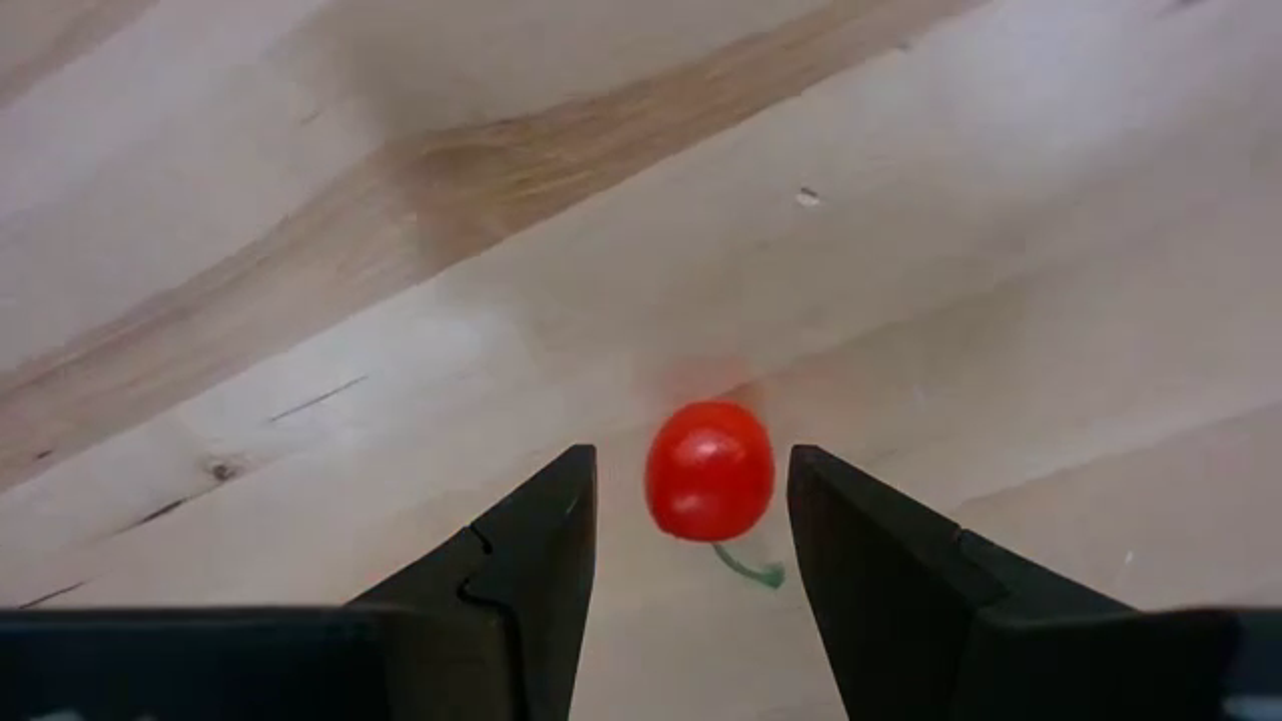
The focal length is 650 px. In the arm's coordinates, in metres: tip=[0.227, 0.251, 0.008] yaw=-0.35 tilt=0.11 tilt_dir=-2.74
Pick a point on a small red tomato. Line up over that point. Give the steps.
Small red tomato: at (710, 463)
Spot straight below the gripper: (705, 467)
Gap right in the picture: about 0.001 m
Gap up in the picture: about 0.000 m
Picture right, in the arm's axes = (cos(yaw), sin(yaw)) = (cos(-0.35), sin(-0.35)) = (0.939, -0.343)
Picture up, in the arm's axes = (-sin(yaw), cos(yaw)) = (0.343, 0.939)
Move = gap right * picture right + gap up * picture up = 0.001 * (0.939, -0.343) + 0.000 * (0.343, 0.939) = (0.001, 0.000) m
New position = tip + move = (0.227, 0.251) + (0.001, 0.000) = (0.228, 0.251) m
Distance to move = sqrt(0.001^2 + 0.000^2) = 0.001 m
Lined up already (within 0.02 m)? 0.001 < 0.02, so yes
